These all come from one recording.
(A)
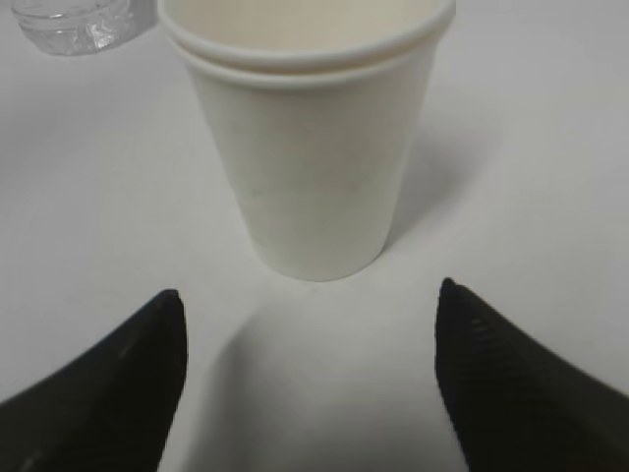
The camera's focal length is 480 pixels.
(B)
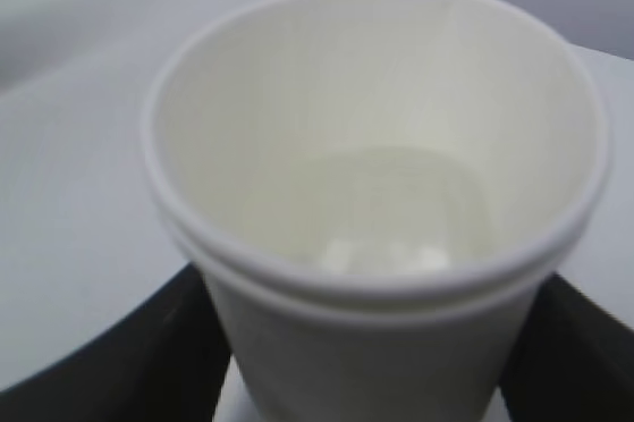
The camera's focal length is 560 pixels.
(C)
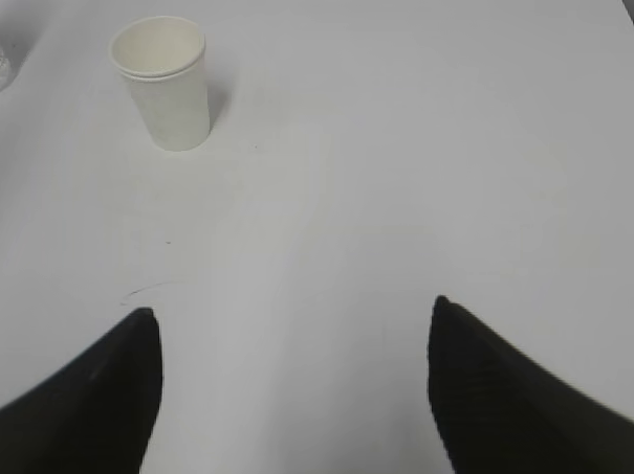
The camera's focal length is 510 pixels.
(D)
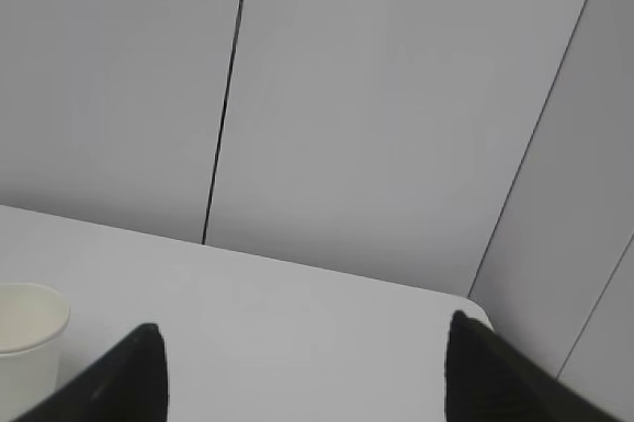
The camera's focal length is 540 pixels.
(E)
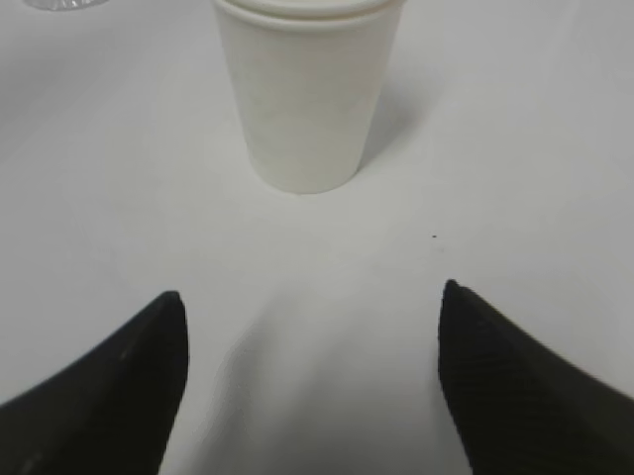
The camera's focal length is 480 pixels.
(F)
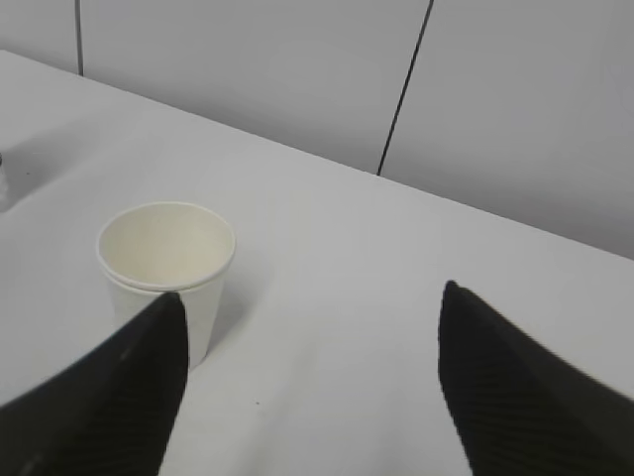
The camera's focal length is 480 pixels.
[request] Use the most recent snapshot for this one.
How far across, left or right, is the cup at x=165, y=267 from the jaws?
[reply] Looks like 8.9 cm to the left.
